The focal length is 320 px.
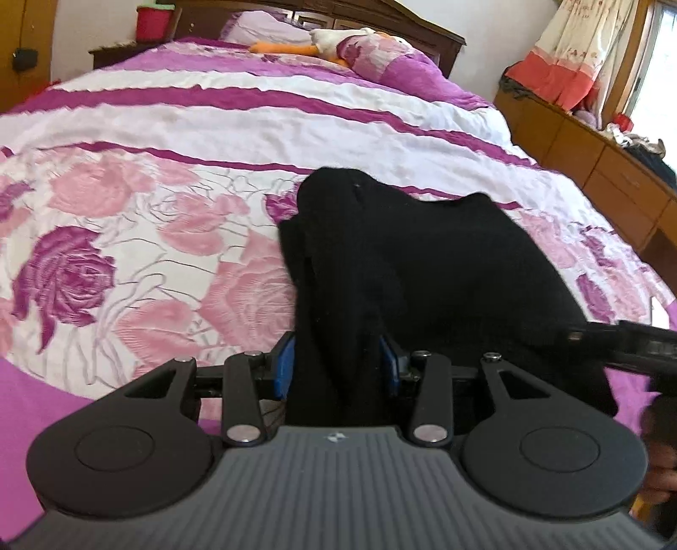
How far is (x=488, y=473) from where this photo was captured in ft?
0.147

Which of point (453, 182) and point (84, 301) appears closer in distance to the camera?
point (84, 301)

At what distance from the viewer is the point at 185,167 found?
0.298m

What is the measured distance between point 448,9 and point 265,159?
231.1cm

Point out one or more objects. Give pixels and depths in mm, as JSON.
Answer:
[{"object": "small black knit garment", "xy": [423, 270], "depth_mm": 192}]

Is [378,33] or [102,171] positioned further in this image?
[378,33]

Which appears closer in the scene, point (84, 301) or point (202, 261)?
point (84, 301)

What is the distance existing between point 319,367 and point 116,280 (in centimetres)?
14.3

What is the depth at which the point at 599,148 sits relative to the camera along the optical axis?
1.269 m

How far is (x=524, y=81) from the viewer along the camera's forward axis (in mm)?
1792

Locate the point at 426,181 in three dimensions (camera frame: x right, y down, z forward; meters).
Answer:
(0.124, -0.119, 0.424)

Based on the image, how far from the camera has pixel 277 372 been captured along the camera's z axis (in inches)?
3.88

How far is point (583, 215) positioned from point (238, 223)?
0.781 m

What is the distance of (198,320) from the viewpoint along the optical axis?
0.571 ft

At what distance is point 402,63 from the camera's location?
0.967 meters

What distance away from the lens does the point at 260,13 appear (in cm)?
142.1

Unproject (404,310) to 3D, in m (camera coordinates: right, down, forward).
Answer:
(0.037, 0.025, 0.173)

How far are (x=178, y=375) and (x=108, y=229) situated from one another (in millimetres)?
183
